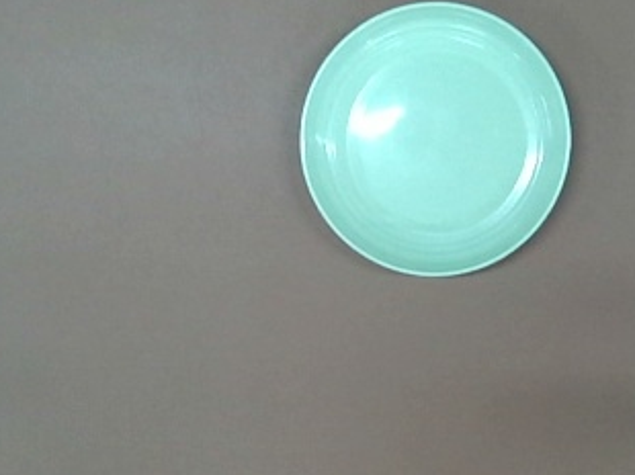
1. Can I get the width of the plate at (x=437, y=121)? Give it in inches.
Roughly 7.8 in.
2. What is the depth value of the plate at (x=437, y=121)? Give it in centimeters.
60.5 cm, roughly.
